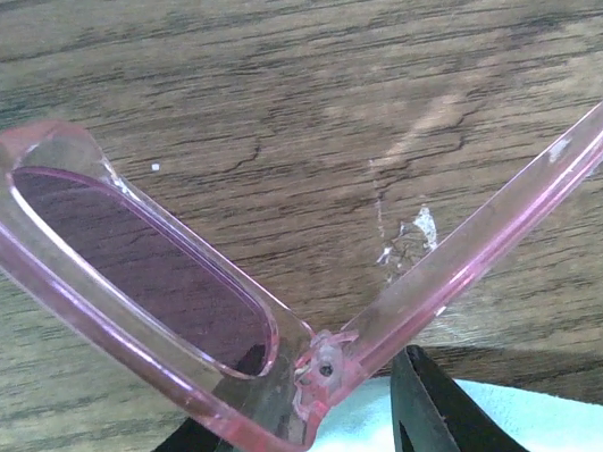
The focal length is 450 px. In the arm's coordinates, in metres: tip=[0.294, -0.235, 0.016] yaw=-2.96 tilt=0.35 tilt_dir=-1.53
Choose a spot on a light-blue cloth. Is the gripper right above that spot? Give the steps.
Light-blue cloth: pixel (585, 440)
Going straight down, the gripper lands at: (336, 372)
Gap right in the picture ~ 0.060 m
Gap up in the picture ~ -0.022 m
Picture right, in the arm's axes = (cos(yaw), sin(yaw)) = (cos(-2.96), sin(-2.96)) = (-0.984, -0.181)
Picture up, in the arm's axes = (-sin(yaw), cos(yaw)) = (0.181, -0.984)
Move = gap right * picture right + gap up * picture up = 0.060 * (-0.984, -0.181) + (-0.022) * (0.181, -0.984) = (-0.063, 0.011) m
Target = tip + move = (0.294, -0.235) + (-0.063, 0.011) = (0.231, -0.224) m
Length of the move = sqrt((-0.063)**2 + 0.011**2) = 0.064 m
Lined up (within 0.02 m)? 0.064 >= 0.02, so no
